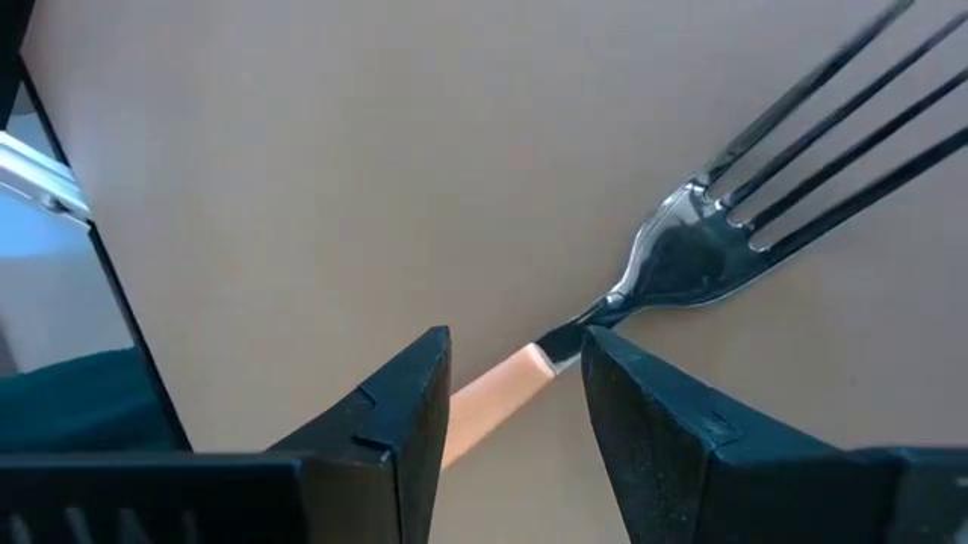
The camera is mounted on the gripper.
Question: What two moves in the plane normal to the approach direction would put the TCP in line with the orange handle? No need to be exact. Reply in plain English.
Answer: 9 millimeters to the left and 24 millimeters down to line up with the orange handle.

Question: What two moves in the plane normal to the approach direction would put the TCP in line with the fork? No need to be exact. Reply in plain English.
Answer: 38 millimeters to the right and 19 millimeters up to line up with the fork.

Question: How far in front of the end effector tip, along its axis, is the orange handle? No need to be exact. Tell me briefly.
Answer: Roughly 17 millimeters ahead of the tips.

